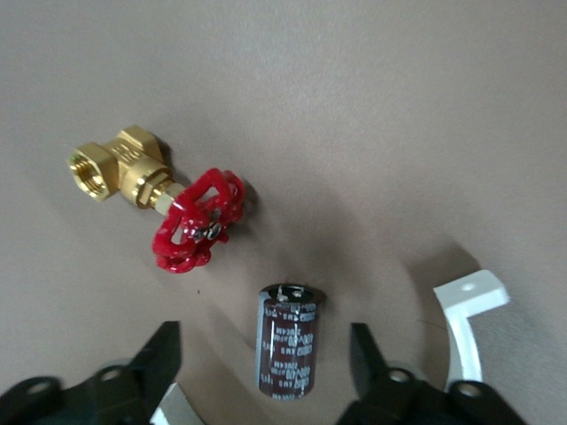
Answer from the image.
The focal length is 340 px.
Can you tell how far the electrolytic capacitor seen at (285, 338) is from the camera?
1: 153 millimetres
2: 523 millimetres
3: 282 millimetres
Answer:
1
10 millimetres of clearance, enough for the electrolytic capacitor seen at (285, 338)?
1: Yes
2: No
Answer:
2
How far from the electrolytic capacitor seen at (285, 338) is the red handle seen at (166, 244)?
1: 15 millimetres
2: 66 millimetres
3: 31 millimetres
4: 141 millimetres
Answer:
2
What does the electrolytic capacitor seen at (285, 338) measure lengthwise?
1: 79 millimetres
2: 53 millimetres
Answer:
2
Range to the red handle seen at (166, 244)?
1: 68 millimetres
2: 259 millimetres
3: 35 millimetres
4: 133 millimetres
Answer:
4
